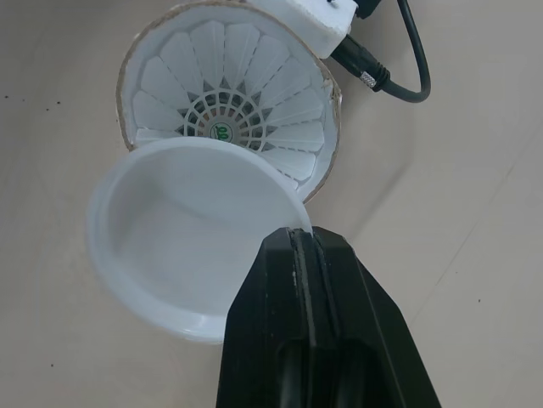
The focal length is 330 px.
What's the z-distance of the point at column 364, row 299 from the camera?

6.4 centimetres.

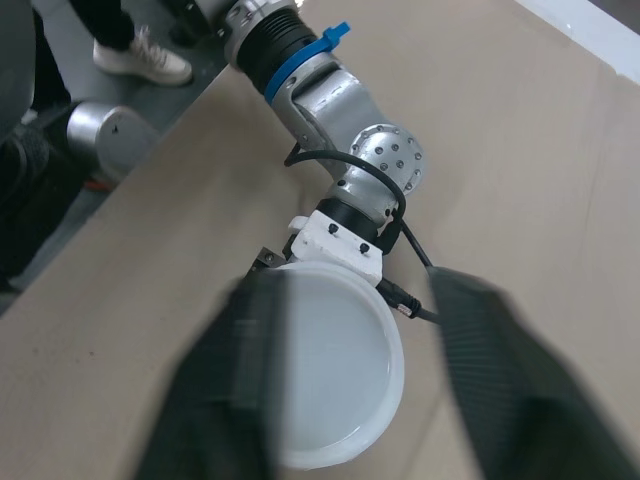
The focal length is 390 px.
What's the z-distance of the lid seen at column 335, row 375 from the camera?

14.0 centimetres.

